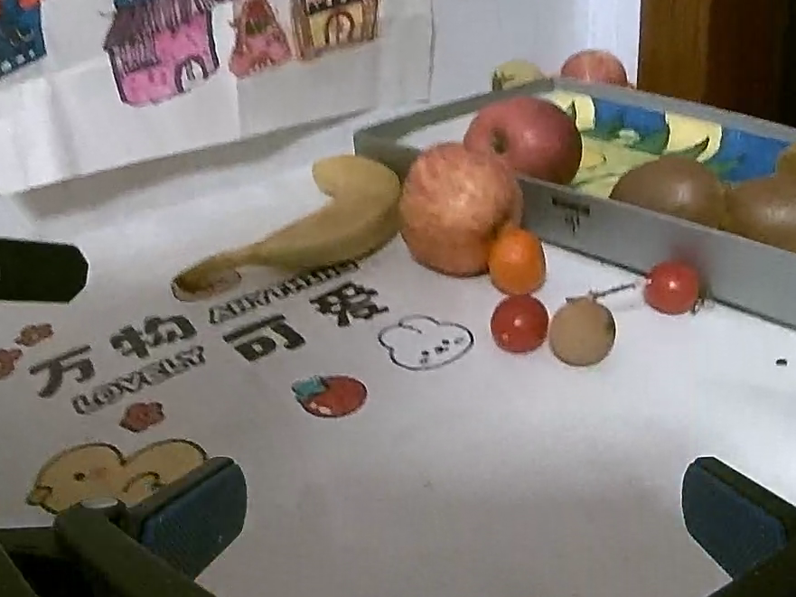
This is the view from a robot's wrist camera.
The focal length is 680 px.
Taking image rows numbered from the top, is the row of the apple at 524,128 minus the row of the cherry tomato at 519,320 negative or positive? negative
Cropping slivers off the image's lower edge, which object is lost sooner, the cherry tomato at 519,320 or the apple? the cherry tomato
